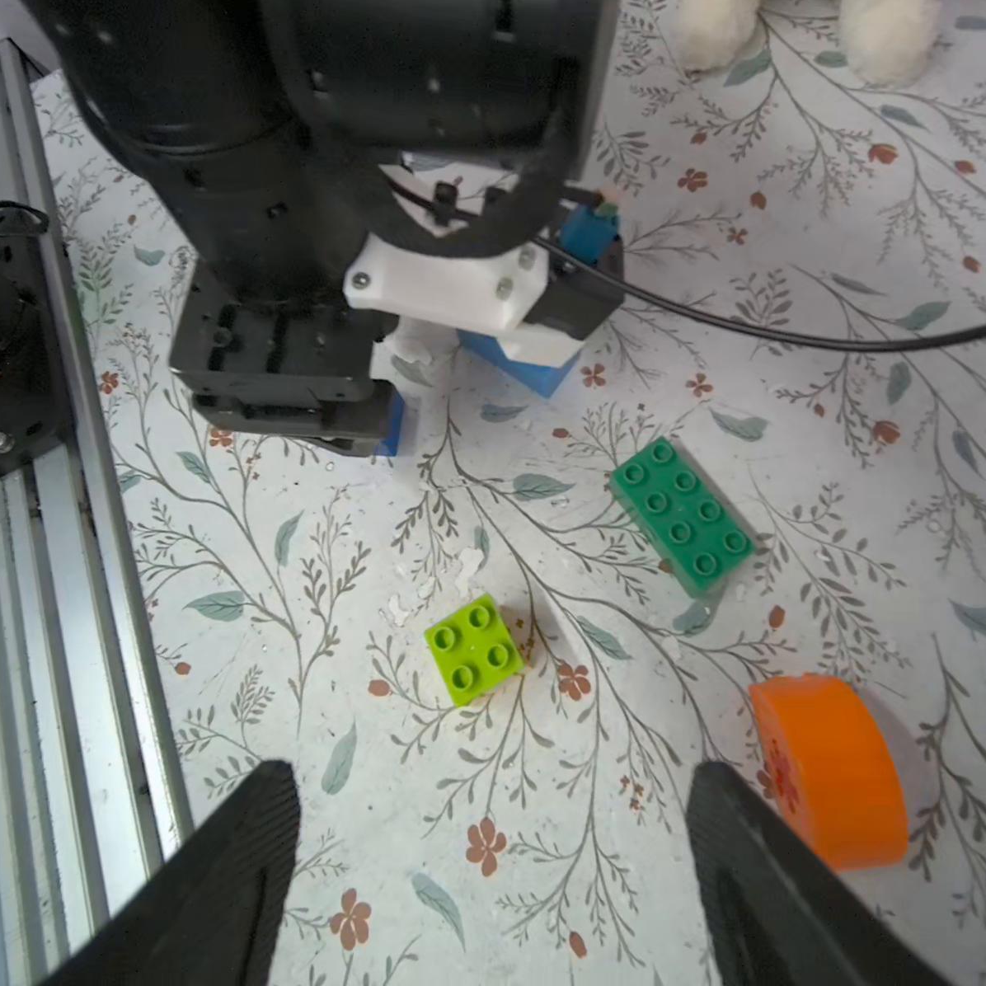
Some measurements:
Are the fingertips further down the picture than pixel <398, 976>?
no

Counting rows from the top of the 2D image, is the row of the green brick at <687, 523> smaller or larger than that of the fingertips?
smaller

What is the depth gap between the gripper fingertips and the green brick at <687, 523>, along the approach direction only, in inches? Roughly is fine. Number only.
6

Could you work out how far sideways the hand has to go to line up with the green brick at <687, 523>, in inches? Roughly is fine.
3 right

